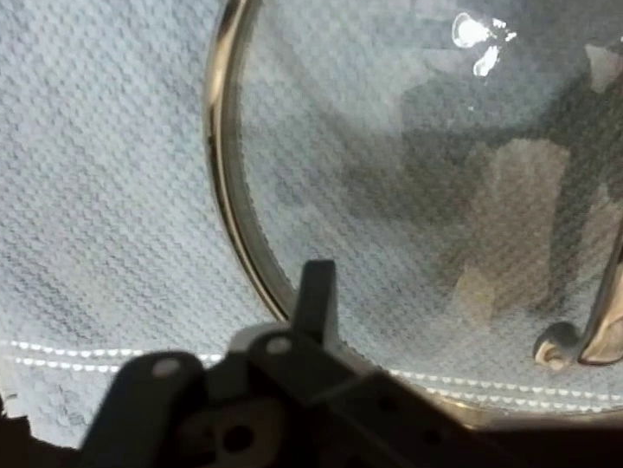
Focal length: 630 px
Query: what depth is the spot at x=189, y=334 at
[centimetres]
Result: Around 27.0 centimetres.
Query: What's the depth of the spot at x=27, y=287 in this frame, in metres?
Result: 0.269 metres from the camera.
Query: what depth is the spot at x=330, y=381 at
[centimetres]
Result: Roughly 10.3 centimetres from the viewpoint.
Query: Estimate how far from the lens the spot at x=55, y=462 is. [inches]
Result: Roughly 12.9 inches.
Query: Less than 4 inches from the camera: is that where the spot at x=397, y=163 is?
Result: No
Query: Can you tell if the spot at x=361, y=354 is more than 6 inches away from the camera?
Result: Yes
